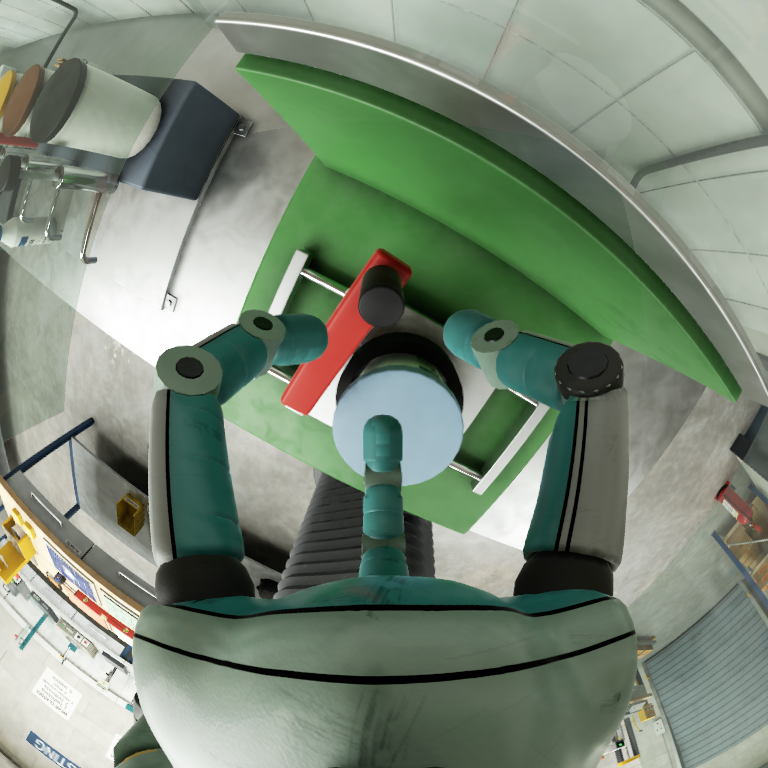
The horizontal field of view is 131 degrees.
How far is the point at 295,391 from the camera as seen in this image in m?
0.23

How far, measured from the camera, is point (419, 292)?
1.147 feet

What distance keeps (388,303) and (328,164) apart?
0.24m

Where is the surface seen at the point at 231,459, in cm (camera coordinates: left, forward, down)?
(84.5, 169.3, 41.8)

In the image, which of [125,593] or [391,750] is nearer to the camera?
[391,750]

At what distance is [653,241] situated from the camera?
101mm

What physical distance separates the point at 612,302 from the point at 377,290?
6.93 inches

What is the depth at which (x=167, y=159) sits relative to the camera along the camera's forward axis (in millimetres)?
304

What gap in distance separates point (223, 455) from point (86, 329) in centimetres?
234.8

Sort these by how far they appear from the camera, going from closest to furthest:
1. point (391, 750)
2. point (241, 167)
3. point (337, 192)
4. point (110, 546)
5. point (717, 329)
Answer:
point (391, 750), point (717, 329), point (337, 192), point (241, 167), point (110, 546)

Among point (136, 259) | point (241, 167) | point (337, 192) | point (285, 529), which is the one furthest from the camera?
point (285, 529)

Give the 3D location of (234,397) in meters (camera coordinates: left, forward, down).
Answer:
(0.196, 0.408, 0.018)

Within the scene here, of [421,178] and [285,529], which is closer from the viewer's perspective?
[421,178]

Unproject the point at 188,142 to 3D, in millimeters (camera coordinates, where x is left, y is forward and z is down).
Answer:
(266, 317, -329)

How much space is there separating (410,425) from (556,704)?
0.24m

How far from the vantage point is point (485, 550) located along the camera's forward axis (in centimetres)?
180.0

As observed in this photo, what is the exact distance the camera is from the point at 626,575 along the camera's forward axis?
189.7 cm

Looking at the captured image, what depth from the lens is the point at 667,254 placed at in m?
0.10

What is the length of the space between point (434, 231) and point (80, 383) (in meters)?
2.51

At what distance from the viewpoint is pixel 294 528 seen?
183.2 centimetres

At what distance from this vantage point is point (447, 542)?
5.866 ft

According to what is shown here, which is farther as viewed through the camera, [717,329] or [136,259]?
[136,259]

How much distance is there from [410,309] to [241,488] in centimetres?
180.0
